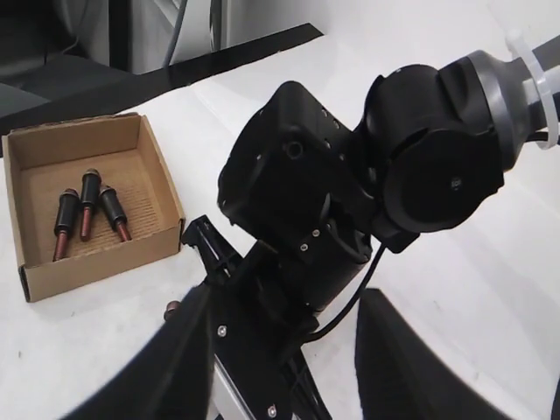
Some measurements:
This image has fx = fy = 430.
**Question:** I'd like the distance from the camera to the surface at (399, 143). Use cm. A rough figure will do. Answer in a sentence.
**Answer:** The surface at (399, 143) lies at roughly 21 cm from the camera.

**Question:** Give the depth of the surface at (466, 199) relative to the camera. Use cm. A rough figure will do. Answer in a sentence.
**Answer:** The surface at (466, 199) is at a depth of 22 cm.

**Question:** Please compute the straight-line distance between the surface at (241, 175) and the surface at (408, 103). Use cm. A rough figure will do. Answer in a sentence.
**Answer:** From the surface at (241, 175) to the surface at (408, 103) it is 9 cm.

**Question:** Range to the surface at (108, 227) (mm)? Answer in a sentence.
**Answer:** Seen from the camera, the surface at (108, 227) lies at a depth of 393 mm.

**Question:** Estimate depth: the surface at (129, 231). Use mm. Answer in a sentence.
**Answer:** The surface at (129, 231) sits 394 mm from the camera.

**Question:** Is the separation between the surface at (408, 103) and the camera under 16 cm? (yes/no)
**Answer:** No.

